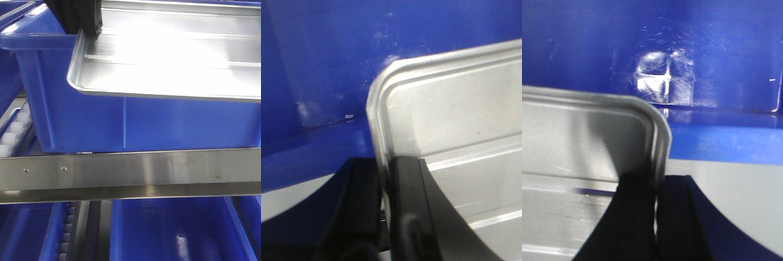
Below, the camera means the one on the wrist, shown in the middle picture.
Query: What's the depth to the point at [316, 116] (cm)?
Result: Around 29.7cm.
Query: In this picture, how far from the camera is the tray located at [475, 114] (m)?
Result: Around 0.129m.
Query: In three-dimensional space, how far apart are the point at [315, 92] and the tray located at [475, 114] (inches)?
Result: Around 8.3in.
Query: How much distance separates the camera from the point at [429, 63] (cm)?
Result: Around 11.8cm.
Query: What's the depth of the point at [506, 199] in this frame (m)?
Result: Around 0.149m.
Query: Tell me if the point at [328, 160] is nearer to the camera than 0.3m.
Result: Yes.
